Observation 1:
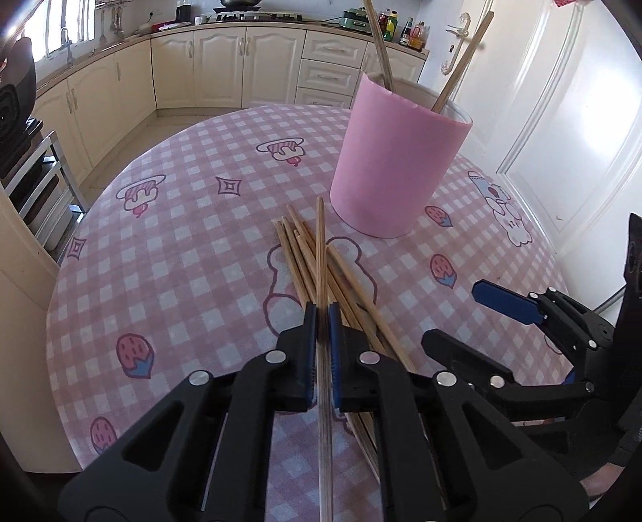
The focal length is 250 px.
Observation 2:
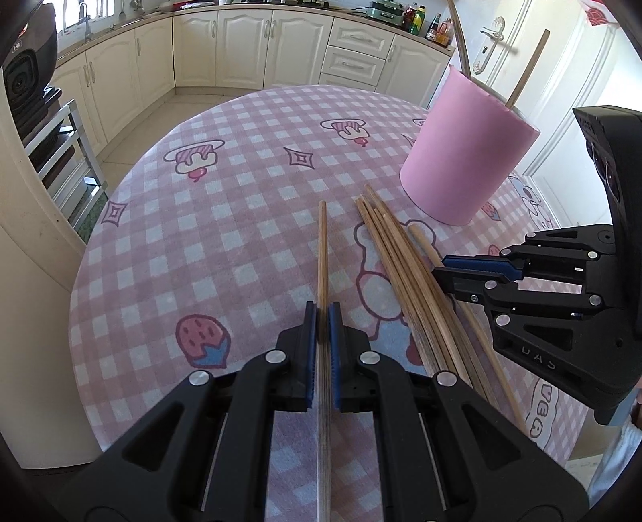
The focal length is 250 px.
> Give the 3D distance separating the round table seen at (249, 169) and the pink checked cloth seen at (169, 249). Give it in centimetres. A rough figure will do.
Around 8 cm
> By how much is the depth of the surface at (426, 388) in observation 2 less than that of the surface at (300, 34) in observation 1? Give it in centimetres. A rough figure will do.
108 cm
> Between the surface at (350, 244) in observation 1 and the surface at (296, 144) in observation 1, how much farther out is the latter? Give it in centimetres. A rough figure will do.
Around 7 cm
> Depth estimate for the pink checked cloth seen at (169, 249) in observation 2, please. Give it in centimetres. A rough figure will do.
Around 13 cm
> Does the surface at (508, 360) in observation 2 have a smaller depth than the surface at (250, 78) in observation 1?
Yes
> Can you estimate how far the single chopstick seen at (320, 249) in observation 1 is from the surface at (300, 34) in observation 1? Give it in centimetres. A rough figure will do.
Around 169 cm
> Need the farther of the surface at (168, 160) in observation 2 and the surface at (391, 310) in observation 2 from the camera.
The surface at (168, 160) in observation 2
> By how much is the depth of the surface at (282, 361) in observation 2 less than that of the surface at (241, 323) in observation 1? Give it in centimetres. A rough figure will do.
6 cm
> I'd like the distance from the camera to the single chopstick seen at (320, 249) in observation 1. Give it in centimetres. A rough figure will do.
Around 16 cm
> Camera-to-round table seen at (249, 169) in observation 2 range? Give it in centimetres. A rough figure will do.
Around 18 cm
